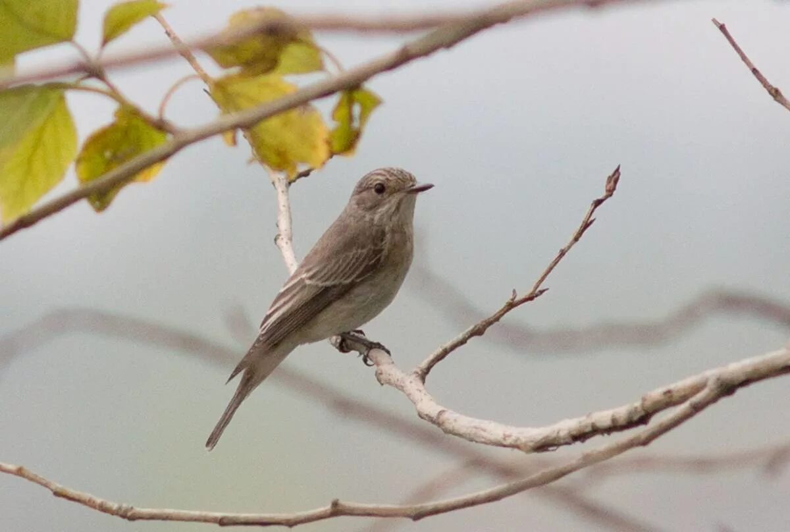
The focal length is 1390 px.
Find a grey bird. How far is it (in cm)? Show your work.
Location: (336, 280)
Edge pixels: (205, 446), (416, 182)
Span in pixels = sqrt((416 - 205)**2 + (446 - 182)**2) = 338 px
Real span ~ 13.0 cm
Depth = focal length * real span / span in pixels = 1390 * 13.0 / 338 = 53.5 cm
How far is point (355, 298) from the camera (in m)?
0.53
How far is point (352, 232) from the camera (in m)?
0.55
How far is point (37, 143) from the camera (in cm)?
25.4
